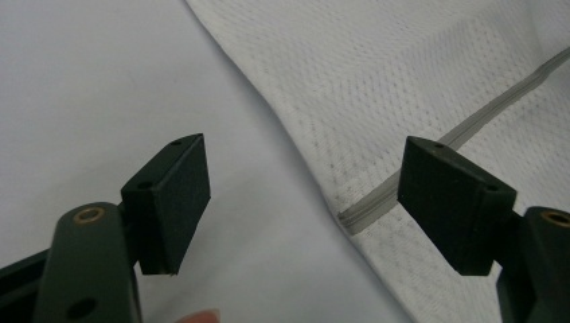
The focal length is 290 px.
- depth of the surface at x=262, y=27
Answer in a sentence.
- The depth is 18.5 centimeters.
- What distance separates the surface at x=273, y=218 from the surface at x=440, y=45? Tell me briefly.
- Best guess: 18.9 centimeters.
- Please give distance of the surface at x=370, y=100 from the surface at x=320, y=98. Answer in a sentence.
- The distance is about 3.4 centimeters.
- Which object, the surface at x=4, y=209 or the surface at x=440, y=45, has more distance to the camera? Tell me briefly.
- Probably the surface at x=440, y=45.
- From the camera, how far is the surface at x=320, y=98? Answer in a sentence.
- It's roughly 17.1 centimeters from the lens.
